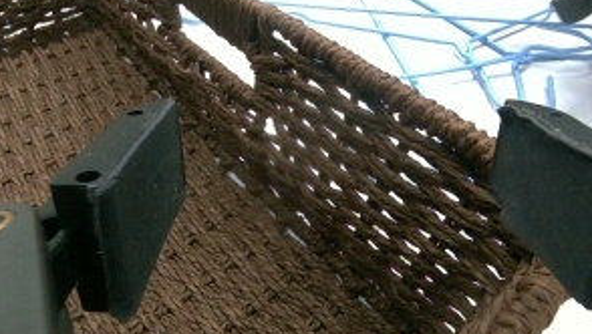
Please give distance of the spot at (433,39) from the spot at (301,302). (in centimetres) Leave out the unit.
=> 28.0
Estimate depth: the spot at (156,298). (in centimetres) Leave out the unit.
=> 21.1
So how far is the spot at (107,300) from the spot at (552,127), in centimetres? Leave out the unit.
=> 9.3
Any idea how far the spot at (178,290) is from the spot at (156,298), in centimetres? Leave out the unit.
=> 1.1
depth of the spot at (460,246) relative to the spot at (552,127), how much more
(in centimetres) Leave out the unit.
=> 6.2
